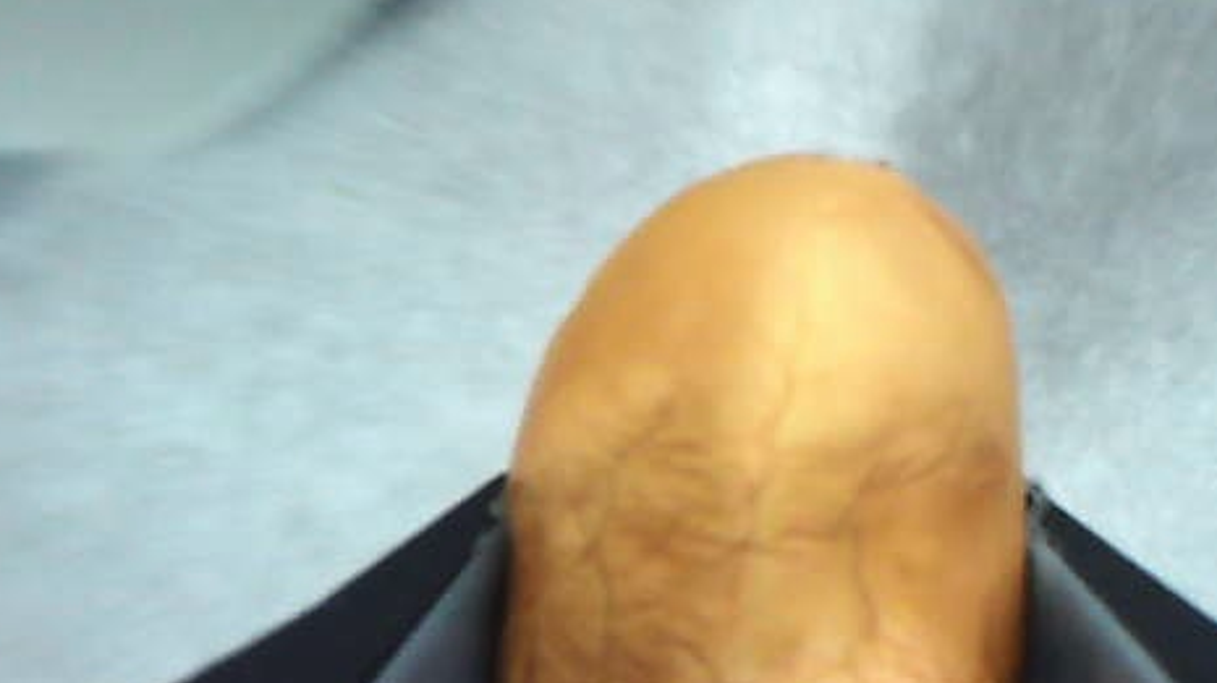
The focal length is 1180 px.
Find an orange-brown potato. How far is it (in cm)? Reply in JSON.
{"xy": [768, 587], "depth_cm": 9.0}
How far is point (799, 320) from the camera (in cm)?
9.5
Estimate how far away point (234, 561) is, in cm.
26.3
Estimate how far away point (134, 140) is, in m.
0.202
